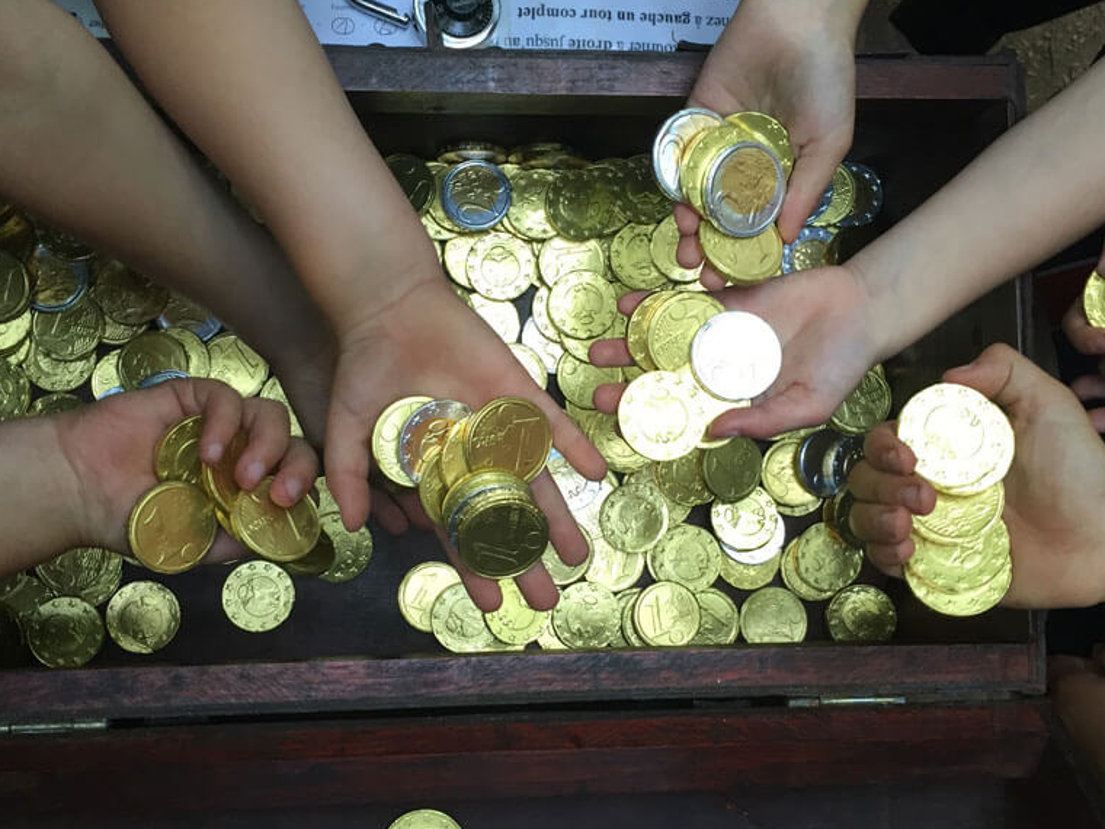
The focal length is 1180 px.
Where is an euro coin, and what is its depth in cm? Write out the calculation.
Position in the image: (957, 438)
Opposite edges: (909, 400), (1005, 474)
Span in pixels = √((1005 - 909)² + (474 - 400)²) = 121 px
Actual span ≈ 4.1 cm
Distance from the camera = focal length × actual span / span in pixels = 1180 × 4.1 / 121 = 40.0 cm
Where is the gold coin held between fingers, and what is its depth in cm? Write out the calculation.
Position in the image: (172, 528)
Opposite edges: (151, 569), (194, 483)
Span in pixels = √((194 - 151)² + (569 - 483)²) = 96 px
Actual span ≈ 3.1 cm
Distance from the camera = focal length × actual span / span in pixels = 1180 × 3.1 / 96 = 38.1 cm
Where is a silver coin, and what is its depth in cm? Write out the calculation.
Position in the image: (736, 355)
Opposite edges: (692, 359), (784, 351)
Span in pixels = √((784 - 692)² + (359 - 351)²) = 92 px
Actual span ≈ 3.2 cm
Distance from the camera = focal length × actual span / span in pixels = 1180 × 3.2 / 92 = 41.0 cm
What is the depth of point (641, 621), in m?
0.454
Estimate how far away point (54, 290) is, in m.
0.446
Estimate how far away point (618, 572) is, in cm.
46.4
